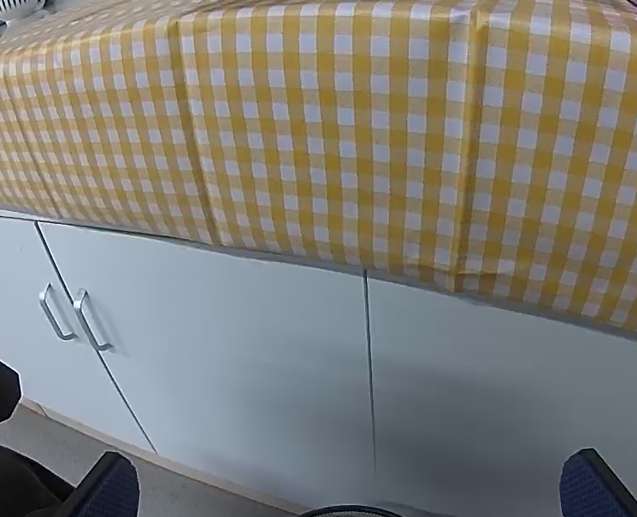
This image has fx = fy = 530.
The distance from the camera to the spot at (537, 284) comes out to 0.332 metres.
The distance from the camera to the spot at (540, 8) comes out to 0.262 metres.
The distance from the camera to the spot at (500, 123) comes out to 0.278 metres.
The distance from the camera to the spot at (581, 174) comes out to 0.275 metres.
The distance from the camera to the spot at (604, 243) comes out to 0.292 metres.
